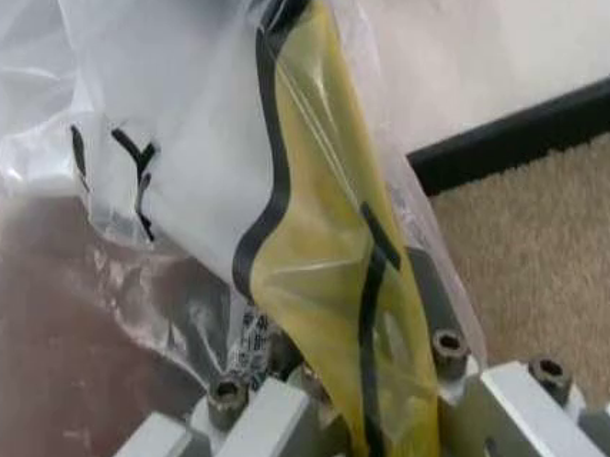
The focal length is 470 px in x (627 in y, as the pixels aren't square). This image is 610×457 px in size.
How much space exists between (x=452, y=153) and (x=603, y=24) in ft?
0.466

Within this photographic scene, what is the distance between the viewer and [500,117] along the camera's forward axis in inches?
17.00

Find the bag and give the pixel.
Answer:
[315, 236]

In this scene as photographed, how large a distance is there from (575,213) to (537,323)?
0.086 metres

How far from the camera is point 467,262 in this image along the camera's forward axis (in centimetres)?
44.3

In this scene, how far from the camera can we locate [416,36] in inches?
15.24

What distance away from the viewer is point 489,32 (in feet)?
1.255

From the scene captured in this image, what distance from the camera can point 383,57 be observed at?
0.401 m

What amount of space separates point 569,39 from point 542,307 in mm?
168

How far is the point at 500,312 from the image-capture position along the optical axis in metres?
0.412

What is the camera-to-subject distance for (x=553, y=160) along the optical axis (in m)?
0.443

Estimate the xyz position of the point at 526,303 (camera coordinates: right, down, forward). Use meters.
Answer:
(0.193, 0.049, 0.406)

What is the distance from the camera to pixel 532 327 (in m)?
0.395

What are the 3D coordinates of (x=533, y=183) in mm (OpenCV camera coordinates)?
(217, -32, 444)

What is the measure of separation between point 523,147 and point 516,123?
0.077 ft
